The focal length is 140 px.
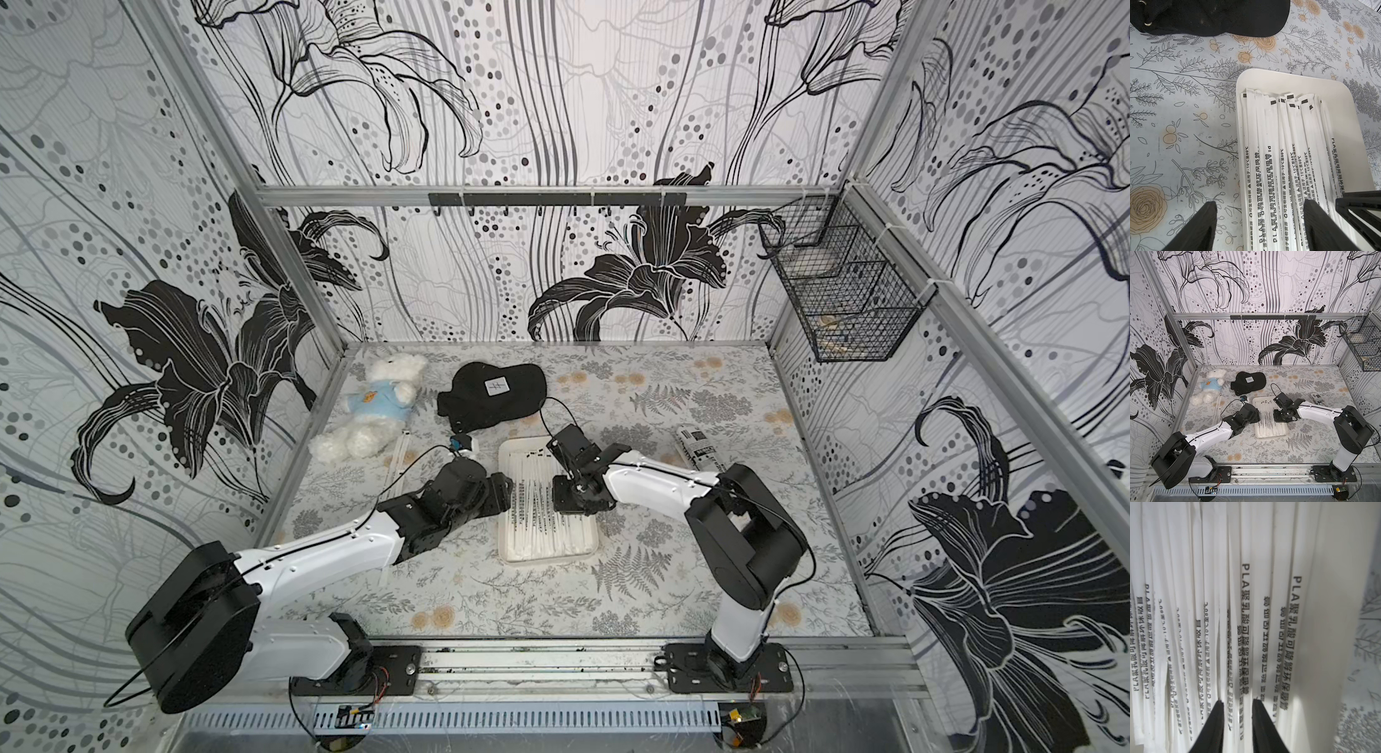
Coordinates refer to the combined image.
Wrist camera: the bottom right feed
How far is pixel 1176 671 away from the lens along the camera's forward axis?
113 mm

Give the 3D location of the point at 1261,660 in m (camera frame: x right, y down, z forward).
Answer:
(0.004, 0.023, 0.108)

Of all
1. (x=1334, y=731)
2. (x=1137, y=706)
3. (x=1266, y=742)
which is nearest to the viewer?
(x=1266, y=742)

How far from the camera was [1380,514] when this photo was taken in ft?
0.29

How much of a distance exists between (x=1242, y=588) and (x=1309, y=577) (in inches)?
1.70

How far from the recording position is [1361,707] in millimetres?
110

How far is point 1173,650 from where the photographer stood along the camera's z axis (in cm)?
10.9

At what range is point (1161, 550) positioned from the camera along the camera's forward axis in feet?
0.32

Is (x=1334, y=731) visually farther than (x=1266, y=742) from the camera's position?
Yes

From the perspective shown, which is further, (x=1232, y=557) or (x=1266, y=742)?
(x=1232, y=557)

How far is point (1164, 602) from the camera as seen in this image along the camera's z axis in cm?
10.3

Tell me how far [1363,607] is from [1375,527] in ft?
0.14

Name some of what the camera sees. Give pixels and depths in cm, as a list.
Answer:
- white paper-wrapped straws (1245, 632): 10.4 cm

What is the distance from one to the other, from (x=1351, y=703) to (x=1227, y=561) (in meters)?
0.13

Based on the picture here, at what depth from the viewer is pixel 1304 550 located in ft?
0.30

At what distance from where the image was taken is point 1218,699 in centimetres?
11.6

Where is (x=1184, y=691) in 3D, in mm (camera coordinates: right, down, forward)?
(-63, 53, 117)

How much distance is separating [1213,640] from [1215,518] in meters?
0.08
